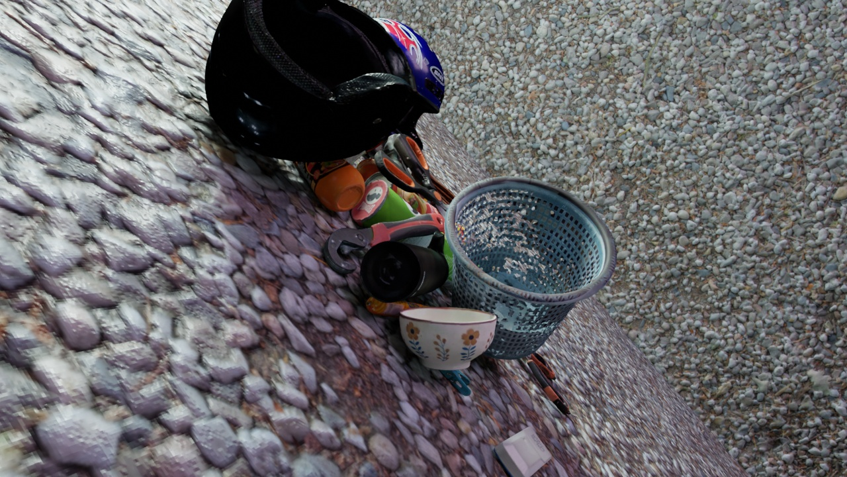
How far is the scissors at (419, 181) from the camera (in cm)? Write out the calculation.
Opposite edges: (377, 147), (445, 215)
Real span parallel to the image plane ~ 15.3 cm
Apparent span = sqrt((445 - 377)**2 + (215 - 147)**2) = 96 px
Focal length ~ 610 px
Depth = focal length * real span / apparent span = 610 * 15.3 / 96 = 97.2 cm
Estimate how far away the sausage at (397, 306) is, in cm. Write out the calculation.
Opposite edges: (367, 298), (428, 306)
Real span parallel to the image plane ~ 7.7 cm
Apparent span = sqrt((428 - 367)**2 + (306 - 298)**2) = 62 px
Depth = focal length * real span / apparent span = 610 * 7.7 / 62 = 75.8 cm
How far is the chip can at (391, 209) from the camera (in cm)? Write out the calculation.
Opposite edges: (352, 209), (454, 273)
Real span parallel to the image plane ~ 18.7 cm
Apparent span = sqrt((454 - 352)**2 + (273 - 209)**2) = 120 px
Depth = focal length * real span / apparent span = 610 * 18.7 / 120 = 95.1 cm
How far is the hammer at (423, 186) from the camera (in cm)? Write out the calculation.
Opposite edges: (400, 133), (448, 258)
Real span parallel to the image plane ~ 25.0 cm
Apparent span = sqrt((448 - 400)**2 + (258 - 133)**2) = 134 px
Depth = focal length * real span / apparent span = 610 * 25.0 / 134 = 113.8 cm
